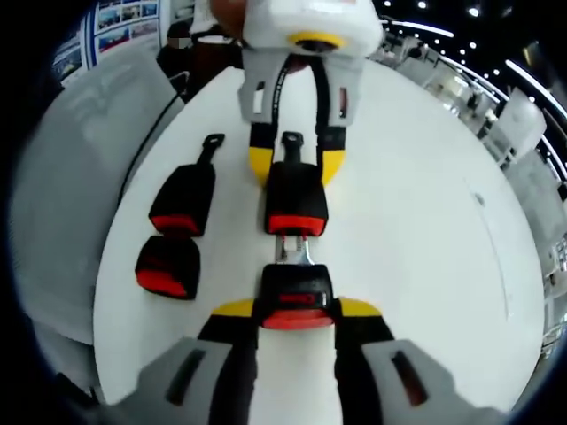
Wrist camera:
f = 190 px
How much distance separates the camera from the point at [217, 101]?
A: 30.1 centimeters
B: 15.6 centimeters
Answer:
A
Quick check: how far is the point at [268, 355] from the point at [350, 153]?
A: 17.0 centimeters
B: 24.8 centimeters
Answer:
B
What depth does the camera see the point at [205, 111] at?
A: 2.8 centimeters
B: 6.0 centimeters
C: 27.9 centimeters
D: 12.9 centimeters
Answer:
C
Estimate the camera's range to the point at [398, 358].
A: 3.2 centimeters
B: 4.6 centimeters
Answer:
B
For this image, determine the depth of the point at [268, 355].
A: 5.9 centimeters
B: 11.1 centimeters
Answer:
B
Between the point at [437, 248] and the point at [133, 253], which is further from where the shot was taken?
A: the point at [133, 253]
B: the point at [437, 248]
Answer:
B
